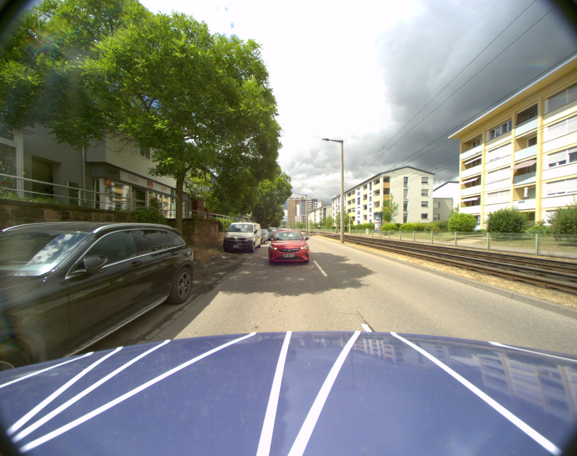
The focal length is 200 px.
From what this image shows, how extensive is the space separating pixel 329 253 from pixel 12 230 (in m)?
11.5

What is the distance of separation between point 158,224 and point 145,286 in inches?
190

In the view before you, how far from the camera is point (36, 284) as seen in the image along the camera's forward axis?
2.02 metres

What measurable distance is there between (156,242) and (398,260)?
9870mm

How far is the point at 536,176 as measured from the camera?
1964cm

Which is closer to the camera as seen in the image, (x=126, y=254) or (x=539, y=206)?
(x=126, y=254)

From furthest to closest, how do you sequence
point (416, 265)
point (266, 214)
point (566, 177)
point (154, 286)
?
point (266, 214) → point (566, 177) → point (416, 265) → point (154, 286)

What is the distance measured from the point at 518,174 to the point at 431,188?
25.1 meters

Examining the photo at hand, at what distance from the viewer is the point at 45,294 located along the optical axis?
192 centimetres

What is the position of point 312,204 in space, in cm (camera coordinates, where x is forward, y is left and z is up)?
(4957, -558, 636)

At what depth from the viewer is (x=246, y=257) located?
11.8m

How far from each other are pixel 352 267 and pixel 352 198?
6070cm

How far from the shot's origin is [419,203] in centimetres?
4557

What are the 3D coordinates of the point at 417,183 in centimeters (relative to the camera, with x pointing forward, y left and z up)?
(4545, -2864, 1051)

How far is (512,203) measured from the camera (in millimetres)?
22036

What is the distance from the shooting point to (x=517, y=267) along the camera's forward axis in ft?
28.0

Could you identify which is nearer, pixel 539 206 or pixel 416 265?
pixel 416 265

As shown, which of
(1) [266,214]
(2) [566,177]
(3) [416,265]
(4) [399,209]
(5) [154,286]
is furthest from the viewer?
(4) [399,209]

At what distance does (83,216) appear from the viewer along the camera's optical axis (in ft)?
15.7

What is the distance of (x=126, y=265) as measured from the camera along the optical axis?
290 cm

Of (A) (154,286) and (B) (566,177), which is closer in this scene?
(A) (154,286)

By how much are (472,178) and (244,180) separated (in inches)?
1396

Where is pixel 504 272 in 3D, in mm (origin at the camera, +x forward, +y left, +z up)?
(7628, -8082, -1600)
